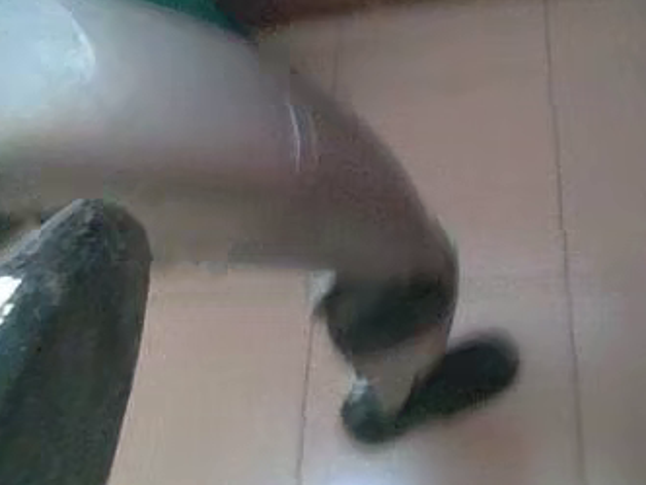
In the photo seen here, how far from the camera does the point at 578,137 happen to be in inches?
34.64

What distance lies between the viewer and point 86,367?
0.08 m

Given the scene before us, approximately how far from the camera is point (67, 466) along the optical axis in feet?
0.25

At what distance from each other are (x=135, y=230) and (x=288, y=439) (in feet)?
2.57

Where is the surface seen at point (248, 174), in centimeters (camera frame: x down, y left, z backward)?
(-2.7, 2.9, -30.5)

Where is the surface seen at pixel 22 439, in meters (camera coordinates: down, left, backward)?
(0.016, 0.025, -0.067)

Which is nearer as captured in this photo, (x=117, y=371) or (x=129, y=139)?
(x=117, y=371)

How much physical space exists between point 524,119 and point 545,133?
1.25 inches

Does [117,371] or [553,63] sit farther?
[553,63]

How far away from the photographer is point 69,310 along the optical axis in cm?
7.5

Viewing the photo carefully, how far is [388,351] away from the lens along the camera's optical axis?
53.8 centimetres

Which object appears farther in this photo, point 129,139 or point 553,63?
point 553,63

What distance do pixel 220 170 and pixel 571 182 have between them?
2.138ft

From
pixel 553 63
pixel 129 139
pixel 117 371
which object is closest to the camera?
pixel 117 371

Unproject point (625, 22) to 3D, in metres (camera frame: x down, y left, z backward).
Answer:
(-0.265, -0.365, -0.916)

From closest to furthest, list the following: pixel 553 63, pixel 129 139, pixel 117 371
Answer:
1. pixel 117 371
2. pixel 129 139
3. pixel 553 63

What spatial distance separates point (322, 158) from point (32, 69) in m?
0.13

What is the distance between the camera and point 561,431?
772 mm

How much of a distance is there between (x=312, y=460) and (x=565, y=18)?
1.972ft

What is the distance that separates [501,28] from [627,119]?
204 millimetres

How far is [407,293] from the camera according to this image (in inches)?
19.54

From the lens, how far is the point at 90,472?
8.2cm

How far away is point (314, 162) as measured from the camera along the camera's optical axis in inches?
13.08
